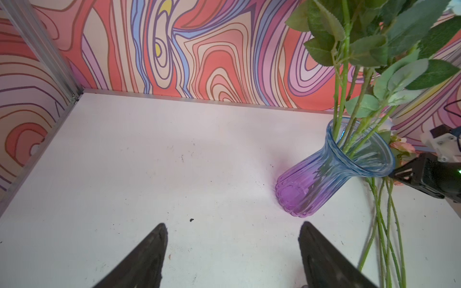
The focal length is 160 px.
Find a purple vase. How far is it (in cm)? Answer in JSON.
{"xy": [324, 184], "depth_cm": 28.8}
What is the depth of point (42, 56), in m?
0.414
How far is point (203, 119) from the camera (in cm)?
51.3
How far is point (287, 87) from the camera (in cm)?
58.4
